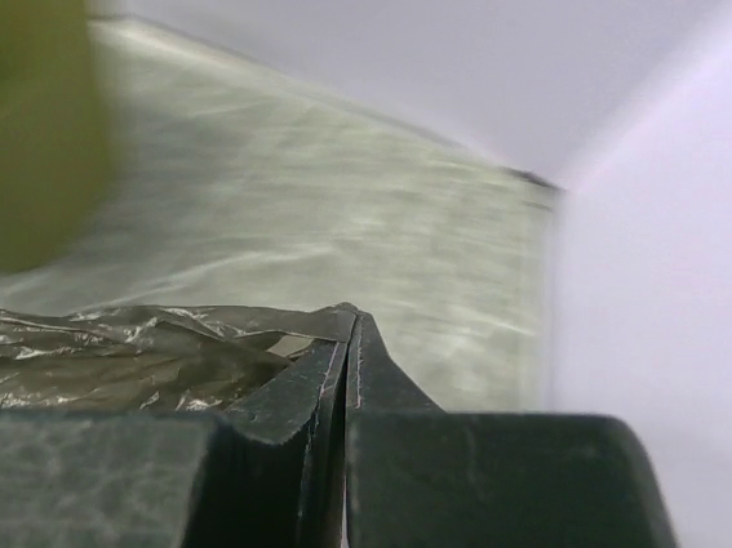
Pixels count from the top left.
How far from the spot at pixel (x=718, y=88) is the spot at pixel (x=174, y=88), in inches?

Straight line: 22.5 in.

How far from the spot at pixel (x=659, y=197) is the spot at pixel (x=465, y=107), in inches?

Straight line: 10.0 in.

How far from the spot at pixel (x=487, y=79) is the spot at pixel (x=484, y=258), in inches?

Straight line: 8.3 in.

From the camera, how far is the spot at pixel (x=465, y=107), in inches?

Depth: 24.7 in.

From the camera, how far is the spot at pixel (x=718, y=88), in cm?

It's roughly 44.5 cm from the lens.

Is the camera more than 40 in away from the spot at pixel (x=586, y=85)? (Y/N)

N.

